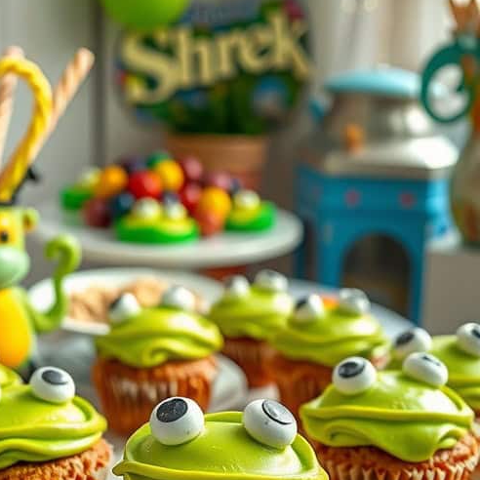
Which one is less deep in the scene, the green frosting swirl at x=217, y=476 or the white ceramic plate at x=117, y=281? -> The green frosting swirl
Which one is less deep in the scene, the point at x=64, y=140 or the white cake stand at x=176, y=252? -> The white cake stand at x=176, y=252
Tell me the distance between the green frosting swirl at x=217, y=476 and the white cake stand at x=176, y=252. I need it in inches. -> 21.6 in
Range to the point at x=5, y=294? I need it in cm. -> 66.1 cm
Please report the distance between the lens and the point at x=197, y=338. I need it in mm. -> 661 mm
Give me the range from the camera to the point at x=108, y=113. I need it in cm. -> 139.4 cm
